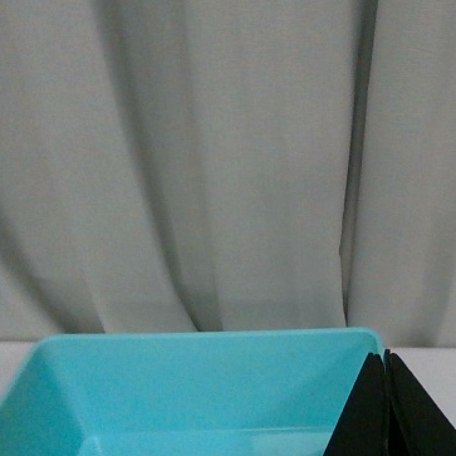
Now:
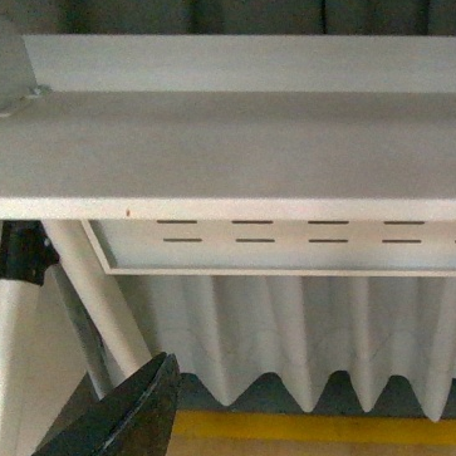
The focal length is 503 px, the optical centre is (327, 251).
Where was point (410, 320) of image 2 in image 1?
hidden
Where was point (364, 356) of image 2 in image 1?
hidden
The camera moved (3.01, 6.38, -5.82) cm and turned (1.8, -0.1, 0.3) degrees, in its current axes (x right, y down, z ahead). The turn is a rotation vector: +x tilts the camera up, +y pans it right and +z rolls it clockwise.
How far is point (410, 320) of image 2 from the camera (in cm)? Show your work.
Match in image 1: hidden, so can't triangulate
Depth ≈ 73.9 cm
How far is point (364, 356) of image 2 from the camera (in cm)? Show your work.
Match in image 1: hidden, so can't triangulate
Depth ≈ 73.9 cm
